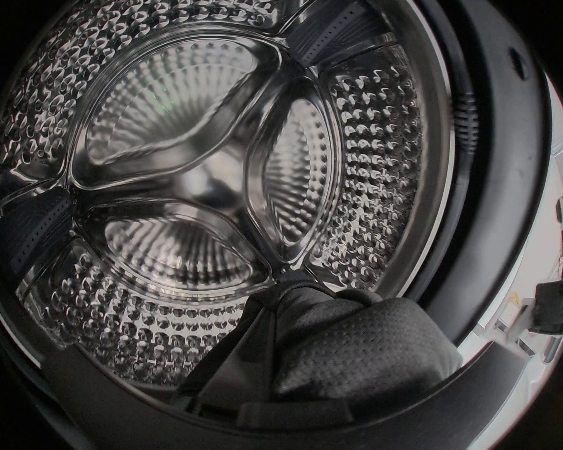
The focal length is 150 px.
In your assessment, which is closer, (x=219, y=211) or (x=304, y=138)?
(x=219, y=211)

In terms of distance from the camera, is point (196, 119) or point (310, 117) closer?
point (196, 119)

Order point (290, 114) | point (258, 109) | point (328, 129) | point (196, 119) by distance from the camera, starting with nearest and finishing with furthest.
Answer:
point (196, 119)
point (258, 109)
point (290, 114)
point (328, 129)

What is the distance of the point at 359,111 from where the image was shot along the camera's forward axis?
0.211 meters

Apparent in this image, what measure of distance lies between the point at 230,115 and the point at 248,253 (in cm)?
23.2

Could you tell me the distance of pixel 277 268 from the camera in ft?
1.092

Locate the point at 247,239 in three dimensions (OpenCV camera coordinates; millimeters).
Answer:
(-60, 26, 267)

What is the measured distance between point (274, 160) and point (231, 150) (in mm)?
74

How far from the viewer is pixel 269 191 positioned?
0.244 m

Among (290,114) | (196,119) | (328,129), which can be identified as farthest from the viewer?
(328,129)

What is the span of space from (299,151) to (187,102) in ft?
0.638

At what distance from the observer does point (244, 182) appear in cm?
21.4

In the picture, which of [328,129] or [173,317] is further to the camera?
[328,129]

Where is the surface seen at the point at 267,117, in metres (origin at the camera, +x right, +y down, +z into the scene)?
(-0.021, -0.162, 0.198)

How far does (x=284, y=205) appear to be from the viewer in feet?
0.919

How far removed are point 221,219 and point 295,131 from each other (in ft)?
0.655

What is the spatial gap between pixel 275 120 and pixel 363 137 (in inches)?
6.47

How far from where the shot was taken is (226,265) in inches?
10.98

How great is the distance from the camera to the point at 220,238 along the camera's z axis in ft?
0.808

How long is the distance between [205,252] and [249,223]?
0.301ft

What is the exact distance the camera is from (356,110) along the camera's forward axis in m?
0.215

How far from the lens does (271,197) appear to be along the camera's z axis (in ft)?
0.828

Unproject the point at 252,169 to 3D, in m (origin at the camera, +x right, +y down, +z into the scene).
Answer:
(-0.042, -0.080, 0.211)
